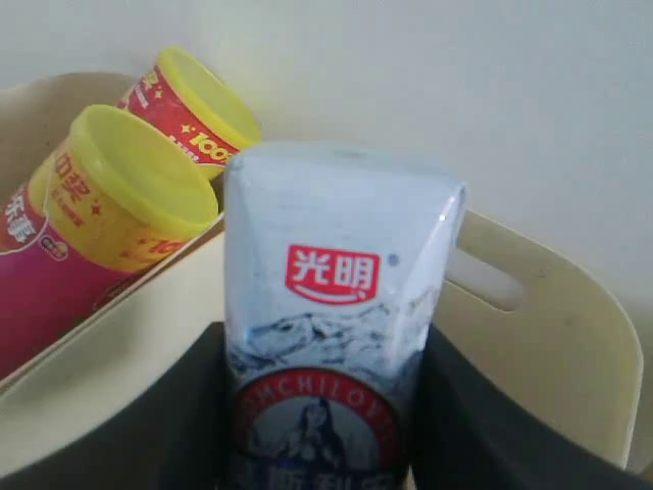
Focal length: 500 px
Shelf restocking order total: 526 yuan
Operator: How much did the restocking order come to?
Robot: The restocking order came to 526 yuan.
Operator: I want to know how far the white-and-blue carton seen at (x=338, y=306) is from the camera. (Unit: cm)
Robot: about 9.0 cm
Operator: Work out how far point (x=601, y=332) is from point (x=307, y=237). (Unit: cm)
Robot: about 18.3 cm
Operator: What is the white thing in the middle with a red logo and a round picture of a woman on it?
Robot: It is a printed food or drink package with Chinese writing on it.
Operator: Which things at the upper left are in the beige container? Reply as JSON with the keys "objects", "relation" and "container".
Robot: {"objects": "two colorful tubs with yellow lids", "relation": "in", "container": "beige container"}
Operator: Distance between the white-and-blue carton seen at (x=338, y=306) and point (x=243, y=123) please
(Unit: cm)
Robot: about 20.3 cm
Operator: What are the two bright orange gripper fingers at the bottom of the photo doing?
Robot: The gripper fingers are black, not orange, and they are on either side of the item in the middle, holding it.
